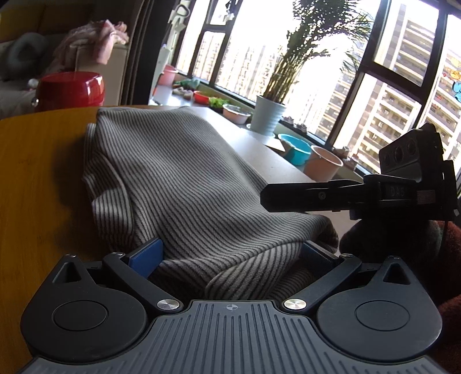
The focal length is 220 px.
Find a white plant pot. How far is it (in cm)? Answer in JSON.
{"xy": [266, 117], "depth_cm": 200.0}
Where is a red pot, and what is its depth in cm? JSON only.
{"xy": [69, 89], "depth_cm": 44.0}
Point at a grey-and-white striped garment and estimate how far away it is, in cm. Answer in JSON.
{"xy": [187, 178], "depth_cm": 19.7}
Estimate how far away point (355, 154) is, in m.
1.89
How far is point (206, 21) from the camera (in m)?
2.81
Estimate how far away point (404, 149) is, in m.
0.17
